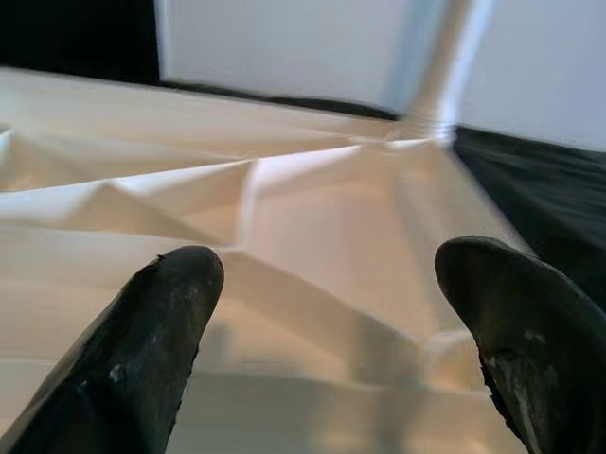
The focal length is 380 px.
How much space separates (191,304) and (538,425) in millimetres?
67

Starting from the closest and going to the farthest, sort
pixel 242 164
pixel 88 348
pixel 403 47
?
pixel 88 348
pixel 242 164
pixel 403 47

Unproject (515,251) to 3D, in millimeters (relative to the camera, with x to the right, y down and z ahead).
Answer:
(45, 6, 81)

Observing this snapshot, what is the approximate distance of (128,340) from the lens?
0.061 meters

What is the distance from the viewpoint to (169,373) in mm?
68

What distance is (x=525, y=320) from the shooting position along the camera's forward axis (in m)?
0.068

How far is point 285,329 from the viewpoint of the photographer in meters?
0.159

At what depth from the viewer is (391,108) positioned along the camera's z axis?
0.485 metres

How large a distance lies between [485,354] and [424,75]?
447mm

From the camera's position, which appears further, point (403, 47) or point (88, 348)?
point (403, 47)

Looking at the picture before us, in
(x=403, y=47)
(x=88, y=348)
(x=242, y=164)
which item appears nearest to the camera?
(x=88, y=348)

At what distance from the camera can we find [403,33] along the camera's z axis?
0.449m

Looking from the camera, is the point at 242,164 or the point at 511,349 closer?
the point at 511,349

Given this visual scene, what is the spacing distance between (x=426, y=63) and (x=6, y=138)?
423 millimetres

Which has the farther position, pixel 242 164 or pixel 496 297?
pixel 242 164

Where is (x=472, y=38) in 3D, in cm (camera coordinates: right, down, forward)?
(19.6, -21.3, 44.0)

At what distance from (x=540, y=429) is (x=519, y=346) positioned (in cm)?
1.4

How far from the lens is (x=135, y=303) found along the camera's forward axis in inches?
2.64

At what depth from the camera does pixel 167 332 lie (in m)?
0.068

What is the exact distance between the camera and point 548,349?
63 millimetres

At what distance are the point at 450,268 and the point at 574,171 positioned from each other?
50.5 cm

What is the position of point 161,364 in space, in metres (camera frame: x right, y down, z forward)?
(-0.025, 0.024, 0.066)

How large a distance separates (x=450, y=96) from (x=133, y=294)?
48.2cm
